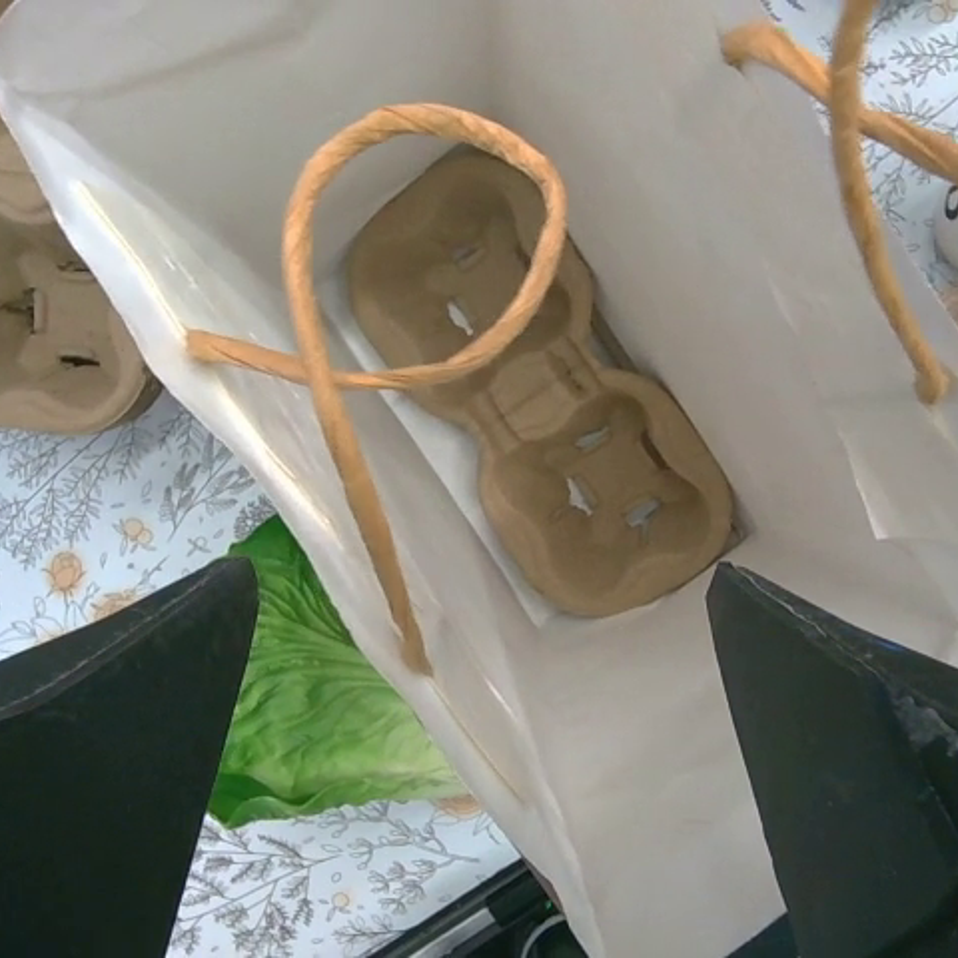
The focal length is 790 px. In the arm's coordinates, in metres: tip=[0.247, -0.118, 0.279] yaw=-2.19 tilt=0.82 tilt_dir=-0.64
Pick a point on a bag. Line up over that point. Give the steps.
Bag: pixel (166, 118)
Spot straight below the gripper: (479, 497)
Offset right in the picture ≈ -0.074 m
Offset up in the picture ≈ 0.102 m
Picture right, in the arm's axes = (cos(yaw), sin(yaw)) = (cos(-2.19), sin(-2.19)) = (-0.580, -0.814)
Picture up, in the arm's axes = (-sin(yaw), cos(yaw)) = (0.814, -0.580)
Move = offset right * picture right + offset up * picture up = -0.074 * (-0.580, -0.814) + 0.102 * (0.814, -0.580) = (0.126, 0.001) m
Goal = tip + move = (0.247, -0.118) + (0.126, 0.001) = (0.373, -0.117) m
Distance to move = sqrt(0.126^2 + 0.001^2) = 0.126 m
Lined up to begin with (within 0.02 m)? 0.126 >= 0.02, so no
